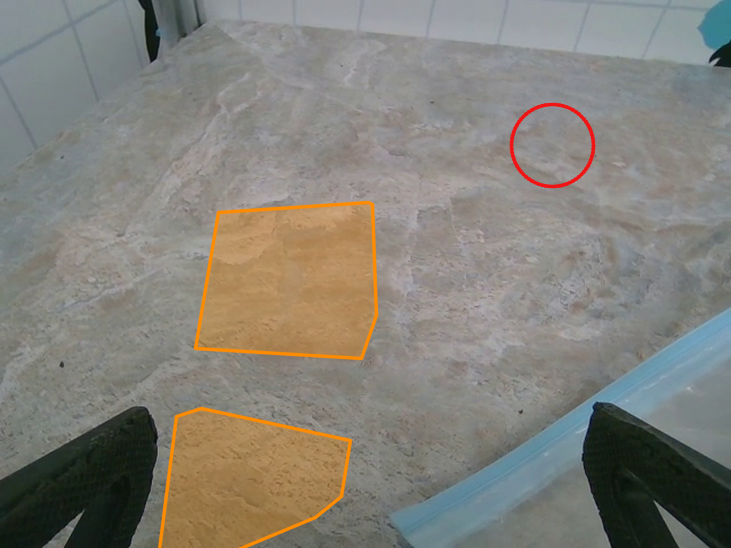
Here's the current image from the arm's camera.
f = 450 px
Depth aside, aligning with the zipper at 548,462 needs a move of fifty-eight millimetres to the right and forty-six millimetres down.
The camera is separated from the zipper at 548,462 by one hundred forty-three millimetres.
